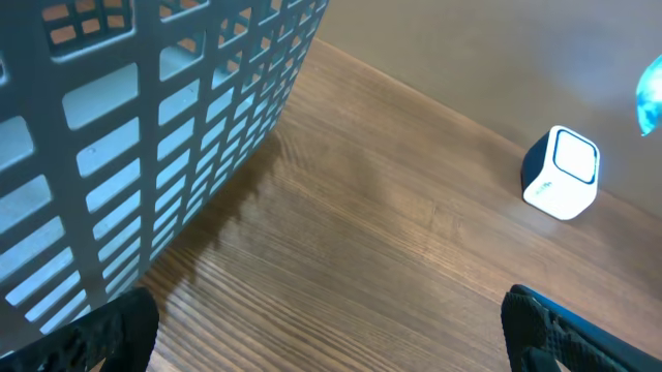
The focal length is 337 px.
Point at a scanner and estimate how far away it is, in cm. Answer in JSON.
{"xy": [561, 172], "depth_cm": 49.1}
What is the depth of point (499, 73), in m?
0.58
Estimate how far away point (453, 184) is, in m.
0.49
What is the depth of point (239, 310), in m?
0.28
